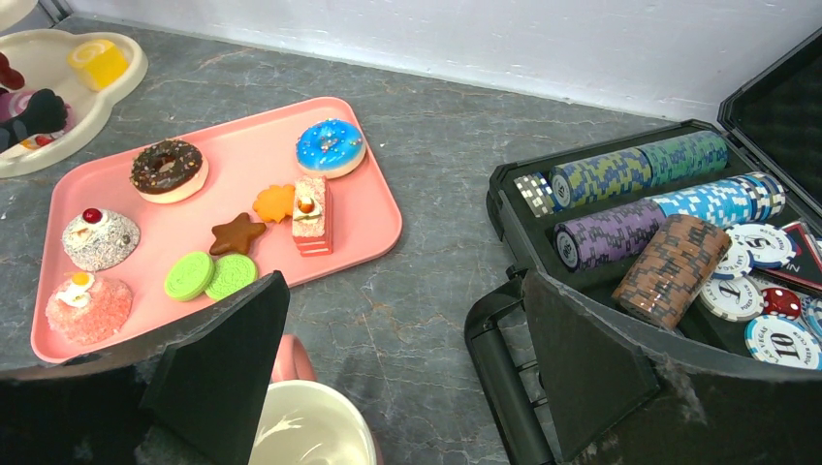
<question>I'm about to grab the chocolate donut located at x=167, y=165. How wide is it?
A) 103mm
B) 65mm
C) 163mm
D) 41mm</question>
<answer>B)</answer>
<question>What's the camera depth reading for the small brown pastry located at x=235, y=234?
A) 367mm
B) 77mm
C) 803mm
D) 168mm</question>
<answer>A)</answer>
